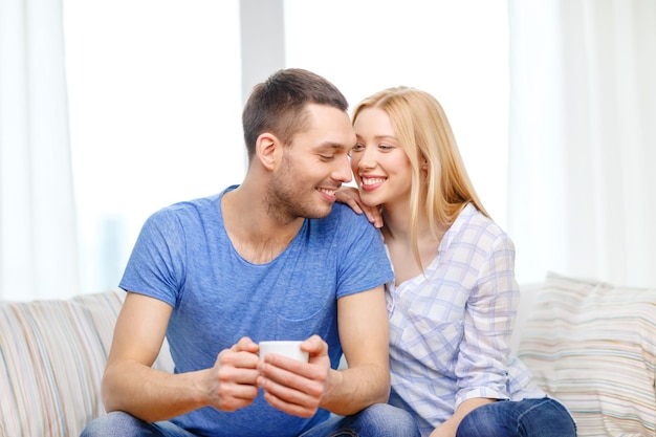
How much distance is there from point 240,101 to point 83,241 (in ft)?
2.48

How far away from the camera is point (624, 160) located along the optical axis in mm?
3311

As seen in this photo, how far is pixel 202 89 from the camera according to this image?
117 inches

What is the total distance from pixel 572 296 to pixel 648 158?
134 centimetres

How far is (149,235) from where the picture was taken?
1.82 m

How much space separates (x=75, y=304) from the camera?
7.04 feet

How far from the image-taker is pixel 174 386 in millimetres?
1524

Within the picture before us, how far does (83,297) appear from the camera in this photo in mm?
2215

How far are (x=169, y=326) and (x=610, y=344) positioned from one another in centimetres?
110

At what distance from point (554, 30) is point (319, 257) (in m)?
1.84

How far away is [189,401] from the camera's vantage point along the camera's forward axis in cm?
151

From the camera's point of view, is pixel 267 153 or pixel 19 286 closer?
pixel 267 153

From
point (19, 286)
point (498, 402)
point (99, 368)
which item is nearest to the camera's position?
point (498, 402)

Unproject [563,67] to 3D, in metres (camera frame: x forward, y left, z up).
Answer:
(3.23, -0.93, 0.60)

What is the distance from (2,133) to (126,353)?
1293mm

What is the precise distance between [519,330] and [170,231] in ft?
3.53

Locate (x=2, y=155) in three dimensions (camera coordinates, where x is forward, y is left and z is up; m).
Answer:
(2.63, 1.05, 0.20)

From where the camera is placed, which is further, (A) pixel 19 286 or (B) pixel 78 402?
(A) pixel 19 286

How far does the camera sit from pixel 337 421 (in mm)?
1674

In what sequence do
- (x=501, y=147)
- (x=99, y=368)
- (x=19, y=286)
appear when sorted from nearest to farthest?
(x=99, y=368) → (x=19, y=286) → (x=501, y=147)

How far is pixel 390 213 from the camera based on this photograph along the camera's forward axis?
2.03 meters

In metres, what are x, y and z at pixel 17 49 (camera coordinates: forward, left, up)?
(2.65, 1.01, 0.55)
